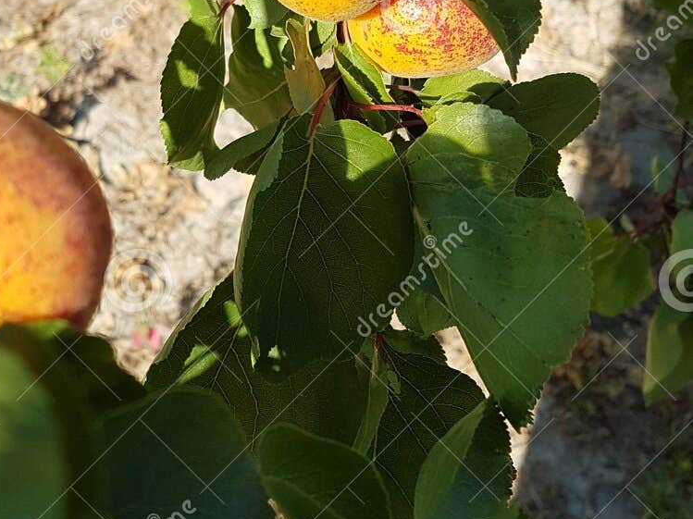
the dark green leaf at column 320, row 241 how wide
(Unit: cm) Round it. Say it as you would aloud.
Five centimetres

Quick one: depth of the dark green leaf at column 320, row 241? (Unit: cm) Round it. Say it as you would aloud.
Forty-one centimetres

